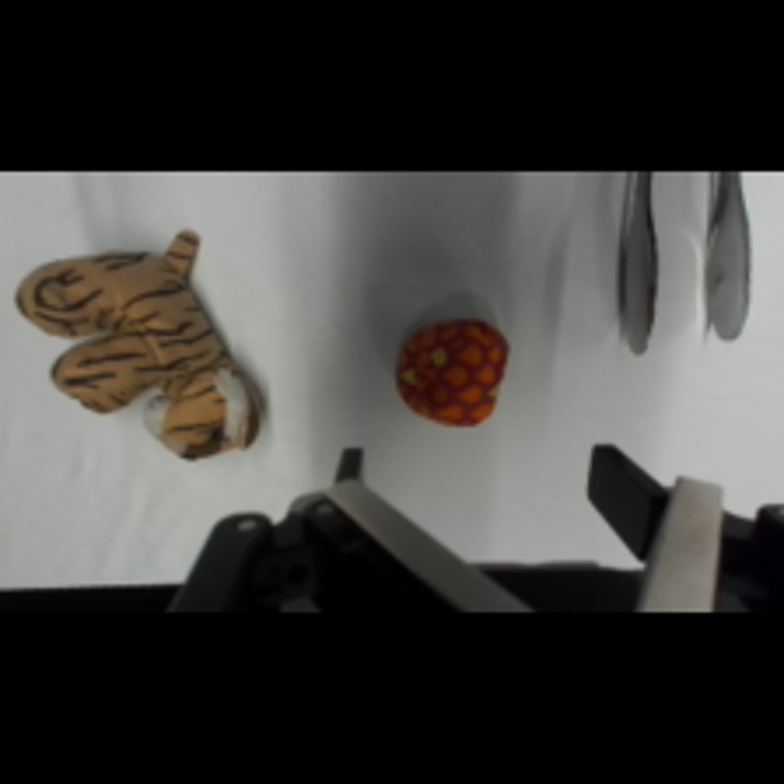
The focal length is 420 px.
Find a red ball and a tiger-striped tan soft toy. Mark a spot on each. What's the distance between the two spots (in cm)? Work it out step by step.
Red ball: pixel (453, 372), depth ≈ 24.1 cm
Tiger-striped tan soft toy: pixel (141, 344), depth ≈ 21.9 cm
Difference across the image ≈ 16.5 cm
Depth difference = 24.1 − 21.9 = 2.2 cm
Straight-line distance = √(difference across the image² + depth difference²) = √(16.5² + 2.2²) = 16.6 cm
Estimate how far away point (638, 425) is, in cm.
30.6
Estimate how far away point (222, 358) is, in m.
0.26
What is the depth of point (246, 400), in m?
0.26
